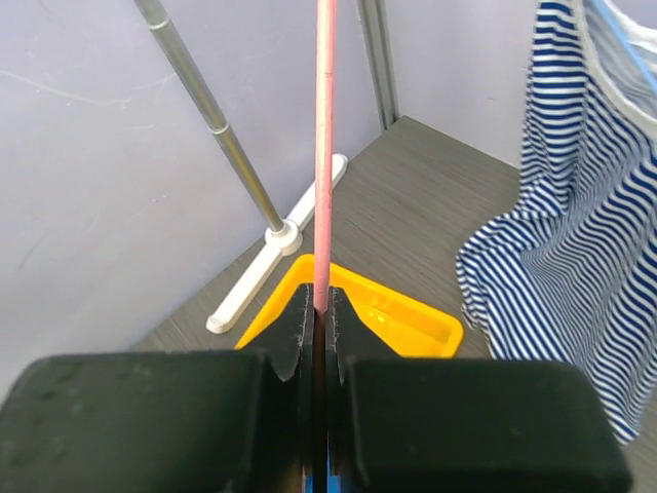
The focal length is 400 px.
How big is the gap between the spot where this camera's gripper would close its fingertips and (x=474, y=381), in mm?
118

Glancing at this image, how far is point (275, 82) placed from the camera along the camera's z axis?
58.4cm

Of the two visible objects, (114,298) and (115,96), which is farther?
(114,298)

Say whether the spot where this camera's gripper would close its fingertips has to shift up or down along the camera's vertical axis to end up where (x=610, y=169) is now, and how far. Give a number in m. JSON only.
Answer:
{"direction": "up", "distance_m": 0.074}

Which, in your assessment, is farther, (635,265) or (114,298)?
(114,298)

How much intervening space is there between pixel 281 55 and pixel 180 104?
16.2cm

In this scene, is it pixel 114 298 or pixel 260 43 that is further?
pixel 114 298

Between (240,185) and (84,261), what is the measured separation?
0.245 m

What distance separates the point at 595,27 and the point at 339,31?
0.411 metres

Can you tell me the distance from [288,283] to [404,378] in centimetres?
53.9

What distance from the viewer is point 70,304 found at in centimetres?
55.3

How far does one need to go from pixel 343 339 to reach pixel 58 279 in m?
0.561

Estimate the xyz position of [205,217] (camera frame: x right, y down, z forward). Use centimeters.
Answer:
(-19.4, -4.5, 62.8)

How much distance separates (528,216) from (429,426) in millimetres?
493

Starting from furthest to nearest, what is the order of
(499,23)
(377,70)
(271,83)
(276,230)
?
(377,70) > (276,230) > (271,83) > (499,23)

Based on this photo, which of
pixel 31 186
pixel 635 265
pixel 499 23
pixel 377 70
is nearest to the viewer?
pixel 635 265

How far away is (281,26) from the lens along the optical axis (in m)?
0.541

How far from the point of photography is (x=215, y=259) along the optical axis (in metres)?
0.687

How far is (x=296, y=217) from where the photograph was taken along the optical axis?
2.227 ft

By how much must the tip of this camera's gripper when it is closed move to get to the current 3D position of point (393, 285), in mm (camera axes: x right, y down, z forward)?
(96, 39, 440)

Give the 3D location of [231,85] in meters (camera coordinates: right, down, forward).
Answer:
(-0.133, -0.216, 0.539)

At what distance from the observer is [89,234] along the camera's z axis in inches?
20.41

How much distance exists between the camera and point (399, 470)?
0.029 m

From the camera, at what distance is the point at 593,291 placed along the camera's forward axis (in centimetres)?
34.2

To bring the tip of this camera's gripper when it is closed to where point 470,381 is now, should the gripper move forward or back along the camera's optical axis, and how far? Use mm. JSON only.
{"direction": "back", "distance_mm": 117}

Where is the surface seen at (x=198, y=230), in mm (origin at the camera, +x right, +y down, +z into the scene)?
(-207, -24, 632)

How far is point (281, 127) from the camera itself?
635mm
